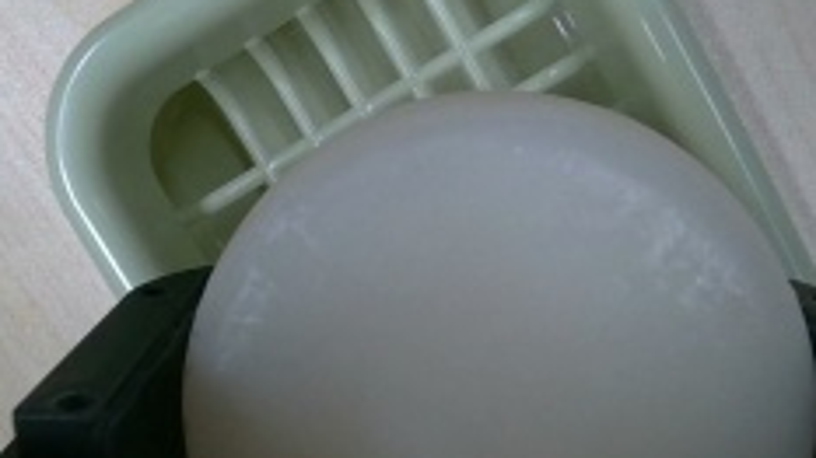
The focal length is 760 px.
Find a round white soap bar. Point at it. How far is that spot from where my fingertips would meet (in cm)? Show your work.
Where the fingertips would meet: at (461, 302), depth ≈ 11.2 cm
Round white soap bar: at (502, 372), depth ≈ 7.2 cm
Ahead = object depth - fingertip depth = 7.2 - 11.2 = -4.0 cm
Right of the fingertips ≈ 0.1 cm
Down from the fingertips ≈ 0.4 cm
Distance = √(ahead² + right² + down²) = √((-4.0)² + 0.1² + 0.4²) = 4.0 cm
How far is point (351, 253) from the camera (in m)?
0.072
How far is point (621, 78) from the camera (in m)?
0.104
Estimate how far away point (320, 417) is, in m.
0.075
